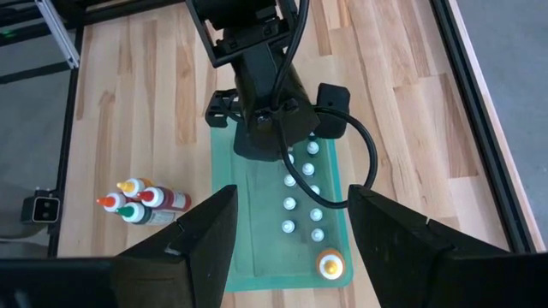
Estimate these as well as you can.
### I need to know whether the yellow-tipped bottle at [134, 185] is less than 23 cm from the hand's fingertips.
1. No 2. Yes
1

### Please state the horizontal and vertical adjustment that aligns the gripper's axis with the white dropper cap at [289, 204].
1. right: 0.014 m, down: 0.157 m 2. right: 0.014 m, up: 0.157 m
1

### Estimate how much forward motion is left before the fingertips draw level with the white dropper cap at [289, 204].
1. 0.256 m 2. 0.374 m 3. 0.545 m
1

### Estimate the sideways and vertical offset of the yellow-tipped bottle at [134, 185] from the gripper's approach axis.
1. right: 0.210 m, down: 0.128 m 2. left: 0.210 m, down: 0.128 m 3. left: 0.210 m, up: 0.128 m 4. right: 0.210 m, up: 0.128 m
2

